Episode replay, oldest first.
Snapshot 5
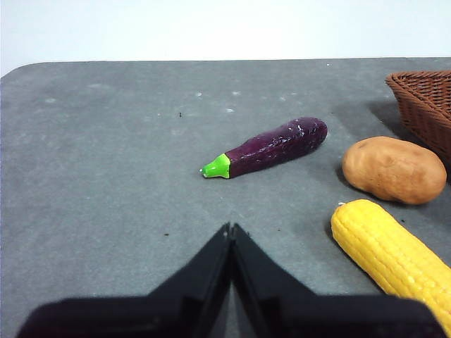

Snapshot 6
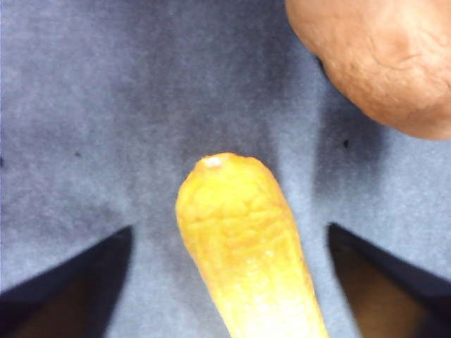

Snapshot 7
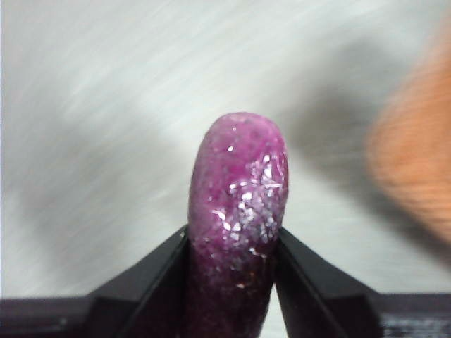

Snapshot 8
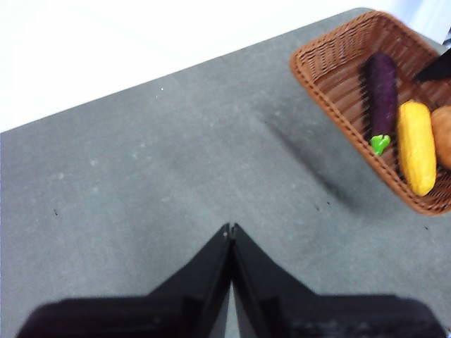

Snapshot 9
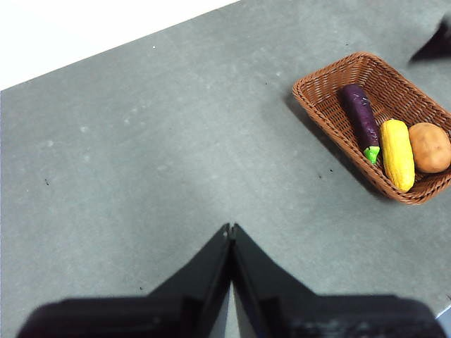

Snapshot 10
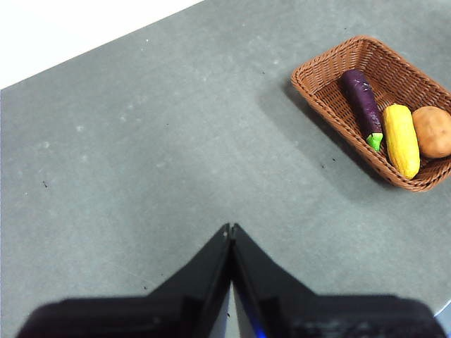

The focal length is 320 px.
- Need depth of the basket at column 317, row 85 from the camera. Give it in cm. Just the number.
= 61.0
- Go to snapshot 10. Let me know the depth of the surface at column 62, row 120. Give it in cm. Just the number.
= 62.7
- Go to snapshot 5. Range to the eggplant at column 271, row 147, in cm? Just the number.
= 35.7
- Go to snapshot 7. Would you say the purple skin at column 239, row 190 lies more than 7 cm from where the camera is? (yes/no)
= Yes.
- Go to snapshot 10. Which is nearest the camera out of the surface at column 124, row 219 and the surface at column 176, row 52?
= surface at column 124, row 219
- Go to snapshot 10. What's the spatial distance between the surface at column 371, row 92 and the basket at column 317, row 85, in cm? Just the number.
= 9.7
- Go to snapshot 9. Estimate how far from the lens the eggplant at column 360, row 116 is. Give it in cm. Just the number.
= 57.3
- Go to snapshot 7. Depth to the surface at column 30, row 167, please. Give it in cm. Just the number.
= 31.1
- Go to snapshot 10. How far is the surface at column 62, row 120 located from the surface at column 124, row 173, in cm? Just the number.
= 18.9
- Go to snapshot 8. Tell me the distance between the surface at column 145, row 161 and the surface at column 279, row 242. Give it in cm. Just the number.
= 31.5
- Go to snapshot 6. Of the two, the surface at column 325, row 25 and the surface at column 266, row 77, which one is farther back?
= surface at column 266, row 77
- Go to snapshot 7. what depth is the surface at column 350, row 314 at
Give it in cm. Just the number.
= 6.4
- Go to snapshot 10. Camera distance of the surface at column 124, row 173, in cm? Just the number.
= 55.8
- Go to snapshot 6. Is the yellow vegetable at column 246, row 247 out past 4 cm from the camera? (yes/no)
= Yes.
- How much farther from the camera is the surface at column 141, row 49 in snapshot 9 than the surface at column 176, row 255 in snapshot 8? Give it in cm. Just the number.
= 21.9
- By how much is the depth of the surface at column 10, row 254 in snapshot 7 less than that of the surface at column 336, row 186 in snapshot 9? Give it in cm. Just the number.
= 26.0
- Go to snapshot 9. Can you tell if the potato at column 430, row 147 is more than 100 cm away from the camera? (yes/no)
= No.
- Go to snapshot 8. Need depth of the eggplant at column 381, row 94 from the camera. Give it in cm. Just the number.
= 50.6
